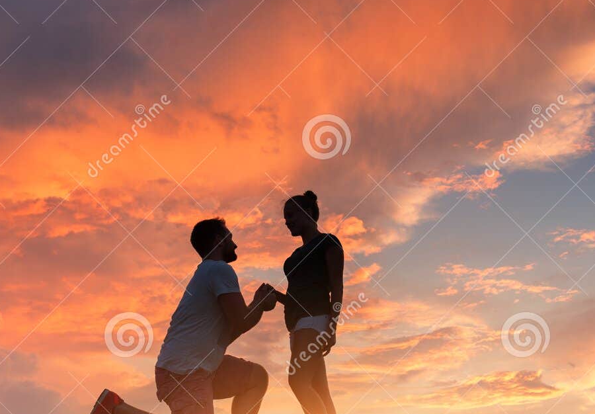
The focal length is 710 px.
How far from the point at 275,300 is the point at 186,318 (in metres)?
1.20

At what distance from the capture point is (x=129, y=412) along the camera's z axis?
777 centimetres

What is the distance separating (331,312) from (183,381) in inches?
84.7

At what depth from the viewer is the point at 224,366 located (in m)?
8.44

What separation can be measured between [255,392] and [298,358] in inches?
30.5

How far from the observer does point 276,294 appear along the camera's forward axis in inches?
355

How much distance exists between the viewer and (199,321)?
8.29 metres

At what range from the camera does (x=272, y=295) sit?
29.1 feet

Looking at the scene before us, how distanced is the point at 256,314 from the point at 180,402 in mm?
1389

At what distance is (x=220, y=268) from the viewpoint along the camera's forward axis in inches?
328

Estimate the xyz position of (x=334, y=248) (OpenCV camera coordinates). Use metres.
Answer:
(0.46, 0.56, 9.24)

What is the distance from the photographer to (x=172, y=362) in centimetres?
820

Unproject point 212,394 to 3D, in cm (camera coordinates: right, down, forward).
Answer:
(-101, 224, 829)

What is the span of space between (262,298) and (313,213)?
153 cm

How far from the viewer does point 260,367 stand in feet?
28.2

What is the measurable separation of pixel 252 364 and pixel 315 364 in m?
0.87

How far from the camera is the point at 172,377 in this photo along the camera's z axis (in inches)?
321

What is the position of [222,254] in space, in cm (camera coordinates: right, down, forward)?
(-92, 59, 861)
